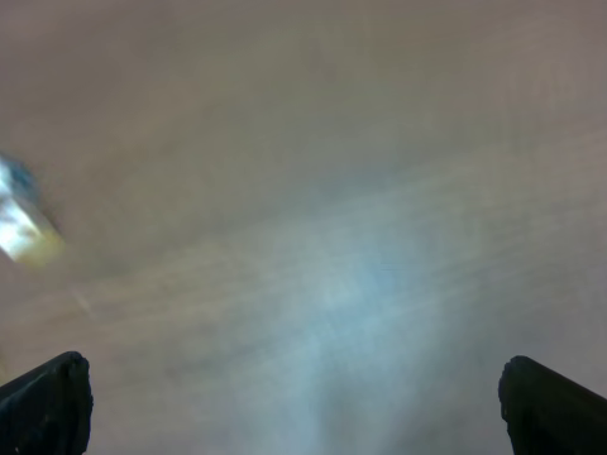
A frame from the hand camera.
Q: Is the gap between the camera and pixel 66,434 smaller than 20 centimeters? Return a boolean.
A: True
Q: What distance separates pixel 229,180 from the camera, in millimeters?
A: Looks like 331 millimeters.
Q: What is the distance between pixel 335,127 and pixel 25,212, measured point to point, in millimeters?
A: The distance is about 257 millimeters.
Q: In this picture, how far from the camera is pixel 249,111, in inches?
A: Maybe 13.6 inches.
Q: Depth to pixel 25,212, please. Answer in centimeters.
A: Depth: 32.6 centimeters.
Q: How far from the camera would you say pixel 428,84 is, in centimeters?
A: I'd say 32.1 centimeters.
